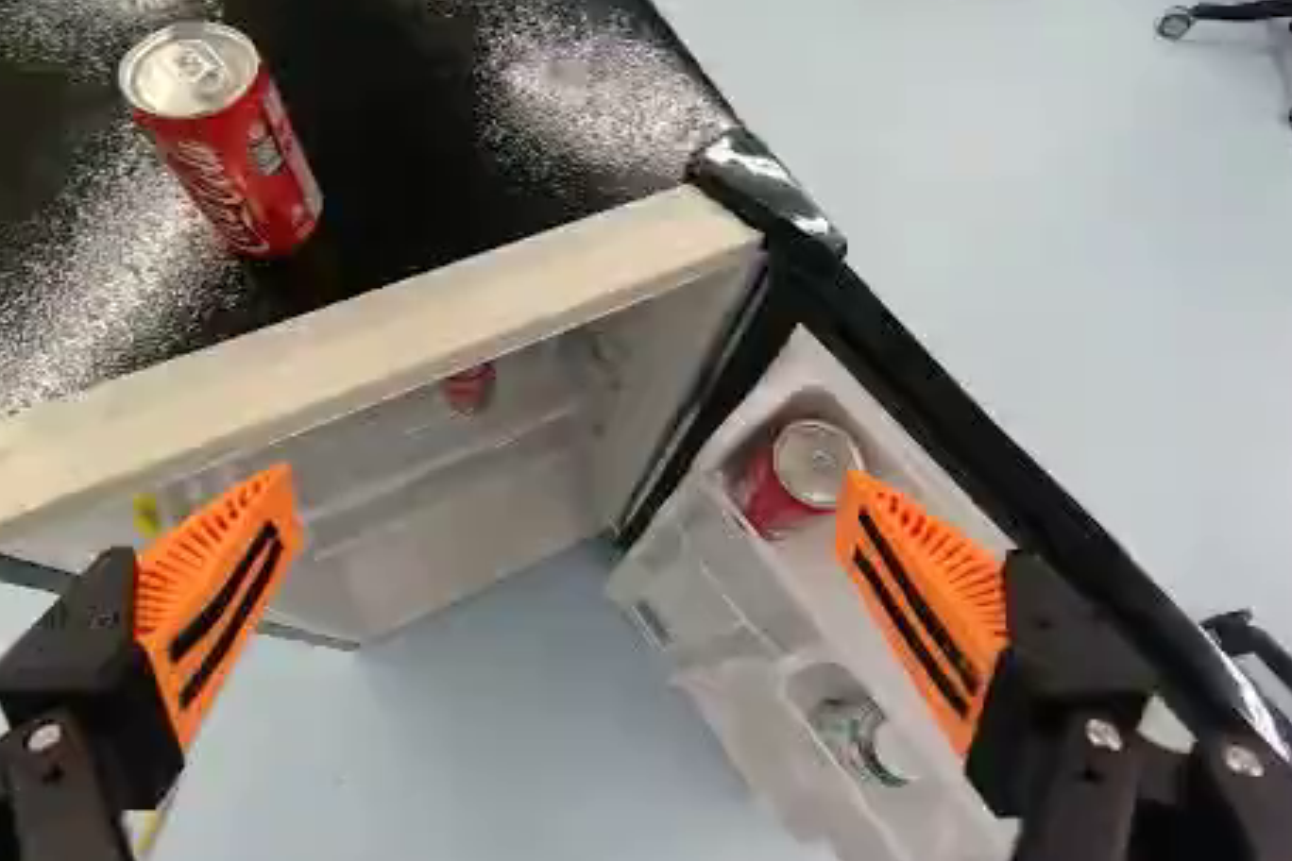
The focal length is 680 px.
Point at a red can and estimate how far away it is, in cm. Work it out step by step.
Location: (222, 137)
Opposite edges: (175, 175), (282, 99)
Size in the image = √((282 − 175)² + (175 − 99)²) = 131 px
Physical size ≈ 5.8 cm
Depth = focal length × physical size / size in the image = 680 × 5.8 / 131 = 30.1 cm
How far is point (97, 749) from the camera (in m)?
0.104
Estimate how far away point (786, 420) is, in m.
0.416
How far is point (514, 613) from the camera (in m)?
1.024
